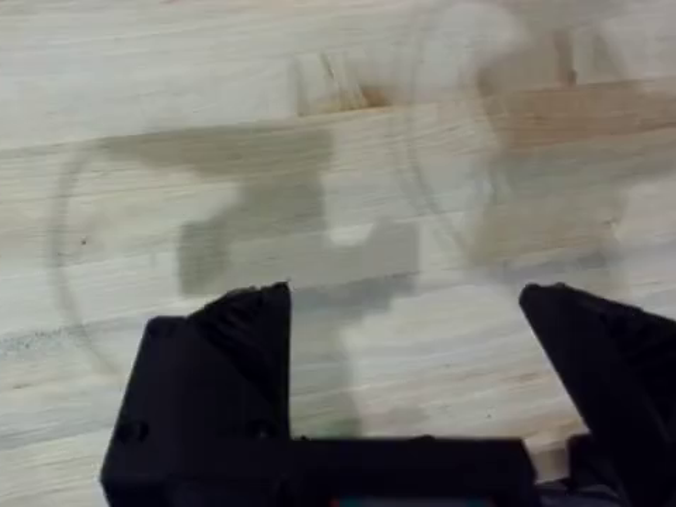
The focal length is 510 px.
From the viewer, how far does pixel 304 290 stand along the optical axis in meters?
0.423

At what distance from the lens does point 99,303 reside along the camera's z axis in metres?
0.386

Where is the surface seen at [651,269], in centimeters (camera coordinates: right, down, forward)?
(28.4, 1.5, 49.6)

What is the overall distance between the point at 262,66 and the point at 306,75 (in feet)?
0.113

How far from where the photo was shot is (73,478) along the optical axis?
0.400m

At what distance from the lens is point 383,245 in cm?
43.4

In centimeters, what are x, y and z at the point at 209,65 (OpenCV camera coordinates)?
(-9.8, -14.2, 38.2)

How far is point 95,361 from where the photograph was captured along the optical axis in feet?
1.284

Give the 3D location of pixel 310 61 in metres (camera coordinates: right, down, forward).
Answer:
(-0.022, -0.149, 0.399)

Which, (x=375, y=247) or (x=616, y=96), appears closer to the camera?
(x=375, y=247)

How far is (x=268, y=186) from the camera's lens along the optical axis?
0.405 m

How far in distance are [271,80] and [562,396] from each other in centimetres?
38.3

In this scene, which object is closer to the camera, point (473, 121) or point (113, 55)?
point (113, 55)

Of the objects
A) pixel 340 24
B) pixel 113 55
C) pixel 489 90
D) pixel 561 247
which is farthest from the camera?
pixel 561 247

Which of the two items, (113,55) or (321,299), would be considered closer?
(113,55)

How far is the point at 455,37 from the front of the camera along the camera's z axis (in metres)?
0.424

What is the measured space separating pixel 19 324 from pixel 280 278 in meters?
0.206

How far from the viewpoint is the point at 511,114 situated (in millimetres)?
444

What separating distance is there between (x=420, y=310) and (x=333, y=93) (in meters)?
0.195

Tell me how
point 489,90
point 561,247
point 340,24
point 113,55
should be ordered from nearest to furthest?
point 113,55 → point 340,24 → point 489,90 → point 561,247

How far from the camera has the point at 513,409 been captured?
1.587 ft

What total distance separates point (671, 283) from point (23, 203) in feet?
1.843

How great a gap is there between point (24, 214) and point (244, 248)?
167mm
